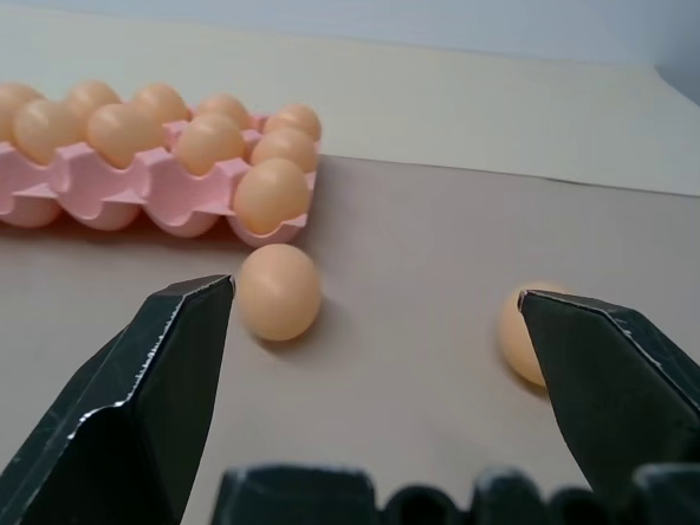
The depth of the surface at [302, 173] is 10.4 inches.
Measured from the camera, the surface at [172, 202] is 10.3 inches away.
From where the picture was taken, the surface at [608, 326] is about 2.9 inches away.
The estimated depth of the surface at [691, 415] from the camera is 2.3 inches.
Measured in 3D, the distance from the surface at [691, 415] to the surface at [608, 326] is 0.7 inches.
